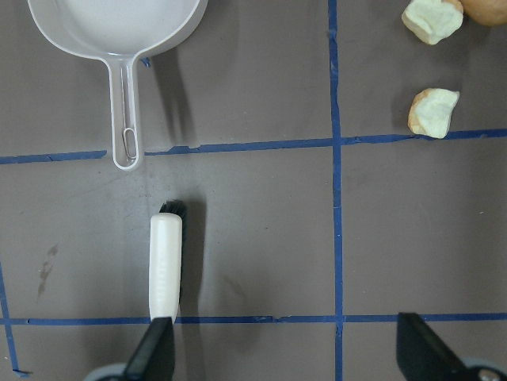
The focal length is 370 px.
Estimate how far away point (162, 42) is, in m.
0.41
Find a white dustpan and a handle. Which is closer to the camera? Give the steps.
White dustpan: at (115, 32), depth ~ 46.4 cm
Handle: at (127, 152), depth ~ 41.9 cm
Depths: 41.9 < 46.4
Closer: handle
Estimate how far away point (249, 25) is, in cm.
45.0
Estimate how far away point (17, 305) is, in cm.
53.9
